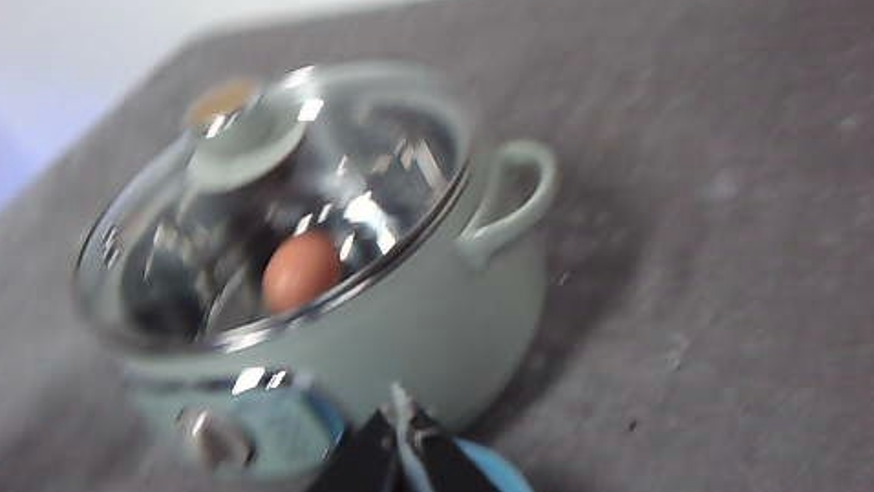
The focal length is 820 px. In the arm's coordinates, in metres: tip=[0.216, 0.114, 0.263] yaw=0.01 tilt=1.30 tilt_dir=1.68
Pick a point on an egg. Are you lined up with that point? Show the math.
Egg: at (300, 273)
Where the gripper would land if lowered straight down: below the image
Offset right in the image ≈ -0.114 m
Offset up in the image ≈ 0.282 m
Image right, in the arm's axes = (cos(yaw), sin(yaw)) = (cos(0.01), sin(0.01)) = (1.000, 0.010)
Image up, in the arm's axes = (-sin(yaw), cos(yaw)) = (-0.010, 1.000)
Move = offset right × image right + offset up × image up = -0.114 × (1.000, 0.010) + 0.282 × (-0.010, 1.000) = (-0.117, 0.281) m
Target = tip + move = (0.216, 0.114) + (-0.117, 0.281) = (0.099, 0.395) m
Length of the move = √((-0.117)² + 0.281²) = 0.304 m
Lined up (within 0.02 m)? 0.304 ≥ 0.02, so no
